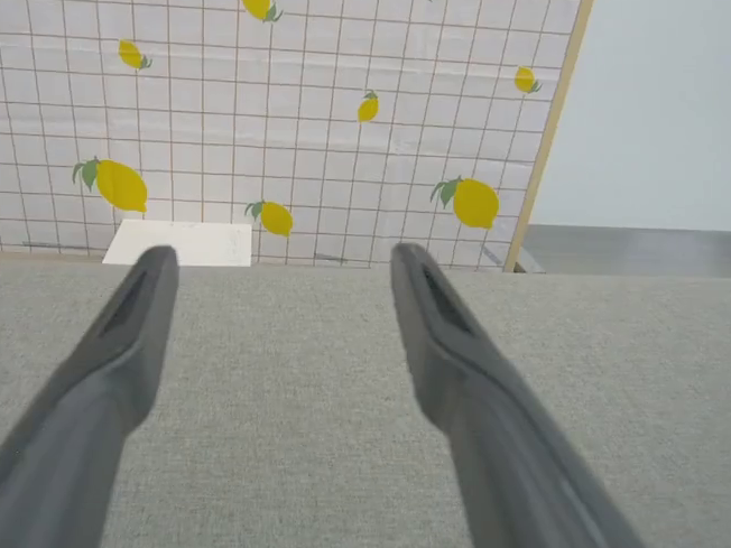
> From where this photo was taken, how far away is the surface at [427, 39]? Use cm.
It's about 81.1 centimeters away.
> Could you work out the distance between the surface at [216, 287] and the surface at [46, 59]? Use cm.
About 58.4 centimeters, straight-line.
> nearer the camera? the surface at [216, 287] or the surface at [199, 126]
Looks like the surface at [216, 287].
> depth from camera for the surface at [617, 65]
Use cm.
Approximately 109.2 centimeters.
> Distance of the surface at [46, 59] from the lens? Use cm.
70.7 centimeters from the camera.
